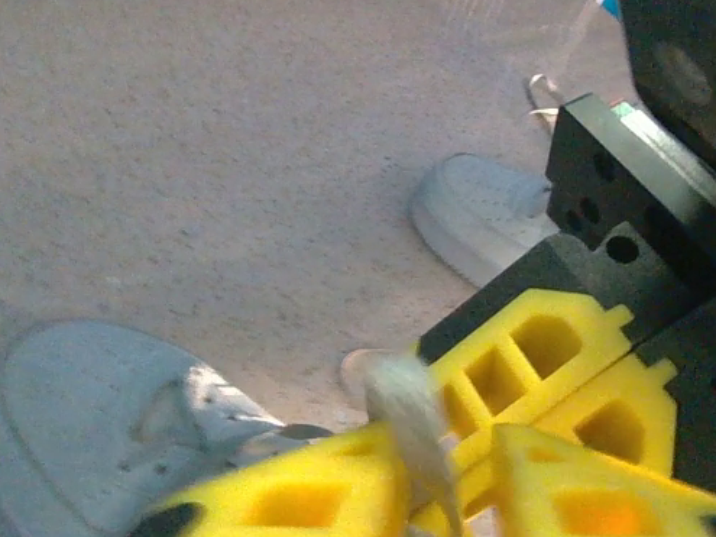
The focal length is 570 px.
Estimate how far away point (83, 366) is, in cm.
23.2
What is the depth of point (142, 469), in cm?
21.1
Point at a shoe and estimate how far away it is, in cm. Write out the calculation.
Pixel: (478, 210)
Endpoints: (430, 246), (529, 174)
Size in pixels = √((529 − 430)² + (246 − 174)²) = 122 px
True size ≈ 8.7 cm
Depth = focal length × true size / size in pixels = 570 × 8.7 / 122 = 40.6 cm
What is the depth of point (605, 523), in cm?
7.2
